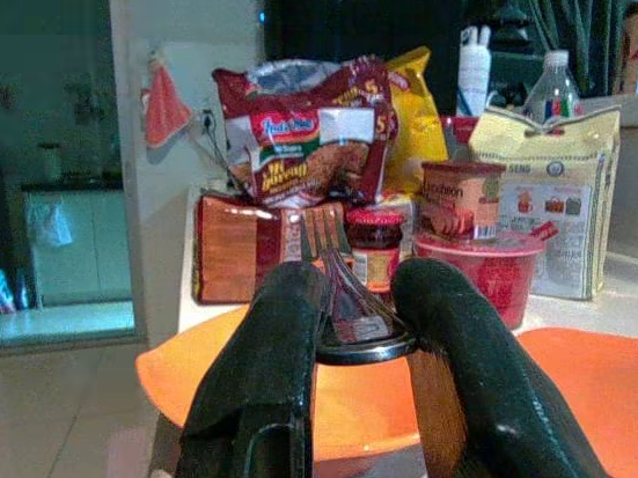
Say which is more distant from the camera: the point at (241, 337) or the point at (539, 344). Answer: The point at (539, 344).
At what distance from the camera does the point at (213, 397) appear? Answer: 2.5 inches.
What is the depth value of the point at (570, 176)? Answer: 19.9 inches.
How far is the point at (633, 306) from where the picture was taken? Answer: 20.6 inches.
As seen in the photo, which lies farther from the camera: the point at (492, 357) or the point at (220, 210)? Answer: The point at (220, 210).
Checking: how far is the point at (633, 306) from the point at (570, 176)? Answer: 6.6 inches.
